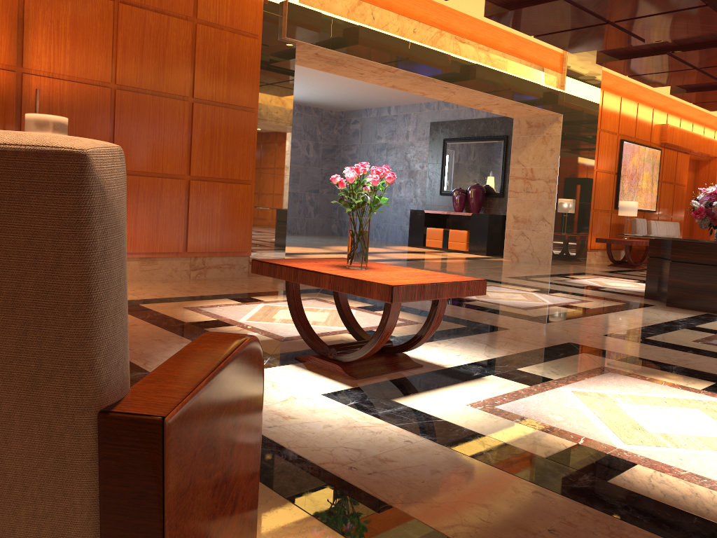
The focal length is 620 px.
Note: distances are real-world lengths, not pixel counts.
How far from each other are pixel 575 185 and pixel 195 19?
799cm

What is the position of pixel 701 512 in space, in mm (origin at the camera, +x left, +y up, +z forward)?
(-1068, -834, 1929)

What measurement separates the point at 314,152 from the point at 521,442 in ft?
49.2

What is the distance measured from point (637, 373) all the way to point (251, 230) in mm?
4522

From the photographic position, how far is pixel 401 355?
357 cm

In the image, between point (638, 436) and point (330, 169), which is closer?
point (638, 436)

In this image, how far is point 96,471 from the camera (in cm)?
92

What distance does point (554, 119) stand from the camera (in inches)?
447

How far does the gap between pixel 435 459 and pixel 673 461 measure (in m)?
0.92

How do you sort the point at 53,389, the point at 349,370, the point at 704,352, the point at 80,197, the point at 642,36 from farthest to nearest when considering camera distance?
the point at 642,36 → the point at 704,352 → the point at 349,370 → the point at 53,389 → the point at 80,197

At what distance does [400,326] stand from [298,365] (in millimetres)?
1449

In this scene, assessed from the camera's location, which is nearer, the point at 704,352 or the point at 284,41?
the point at 704,352

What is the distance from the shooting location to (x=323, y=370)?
3.30 m

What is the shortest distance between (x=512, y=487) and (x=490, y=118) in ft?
40.6

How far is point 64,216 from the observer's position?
33.1 inches

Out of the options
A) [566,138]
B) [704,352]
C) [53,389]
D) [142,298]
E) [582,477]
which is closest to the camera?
[53,389]

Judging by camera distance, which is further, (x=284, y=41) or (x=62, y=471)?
(x=284, y=41)

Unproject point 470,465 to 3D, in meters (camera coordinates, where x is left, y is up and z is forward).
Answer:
(-0.40, -0.78, 2.18)

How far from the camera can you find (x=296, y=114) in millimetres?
16456

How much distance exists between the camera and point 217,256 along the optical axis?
22.2 feet

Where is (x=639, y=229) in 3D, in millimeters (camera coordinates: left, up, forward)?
(-5819, 305, 12842)

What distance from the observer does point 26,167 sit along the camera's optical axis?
32.8 inches

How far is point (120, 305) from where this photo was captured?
0.92 m
